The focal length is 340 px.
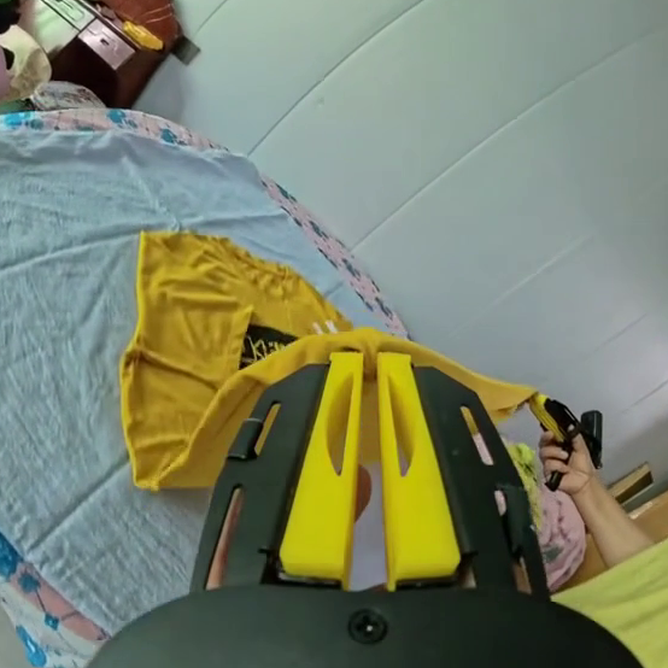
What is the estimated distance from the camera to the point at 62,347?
0.335 m

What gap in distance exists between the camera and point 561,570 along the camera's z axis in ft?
4.861

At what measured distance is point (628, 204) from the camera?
1.101 m

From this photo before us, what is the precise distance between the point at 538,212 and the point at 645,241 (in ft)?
1.988

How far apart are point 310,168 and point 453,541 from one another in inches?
57.01

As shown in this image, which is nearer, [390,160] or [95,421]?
[95,421]

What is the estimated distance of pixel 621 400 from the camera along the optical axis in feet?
5.071

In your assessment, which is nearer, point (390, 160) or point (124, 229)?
point (124, 229)

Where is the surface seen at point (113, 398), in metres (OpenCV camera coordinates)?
(-0.263, 0.071, 0.354)

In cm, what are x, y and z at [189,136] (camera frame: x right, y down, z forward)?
(-47.0, -63.4, 95.1)

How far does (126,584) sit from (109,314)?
0.335 meters

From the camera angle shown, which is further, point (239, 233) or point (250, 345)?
point (239, 233)

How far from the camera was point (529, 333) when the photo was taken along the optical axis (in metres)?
1.470

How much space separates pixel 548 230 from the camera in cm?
124.8

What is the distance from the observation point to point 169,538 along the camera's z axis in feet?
0.981

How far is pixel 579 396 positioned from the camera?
1.579 metres

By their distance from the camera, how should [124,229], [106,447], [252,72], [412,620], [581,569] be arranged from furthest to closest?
[581,569] > [252,72] > [124,229] > [106,447] > [412,620]

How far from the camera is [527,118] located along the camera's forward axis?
3.491 feet

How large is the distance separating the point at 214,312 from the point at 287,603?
0.567 metres

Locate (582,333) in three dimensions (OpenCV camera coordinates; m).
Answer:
(1.235, -0.025, 1.415)

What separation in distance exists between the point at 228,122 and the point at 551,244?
4.832 ft

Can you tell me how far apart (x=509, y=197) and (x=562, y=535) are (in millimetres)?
1884

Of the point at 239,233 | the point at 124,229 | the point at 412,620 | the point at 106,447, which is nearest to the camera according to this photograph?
the point at 412,620
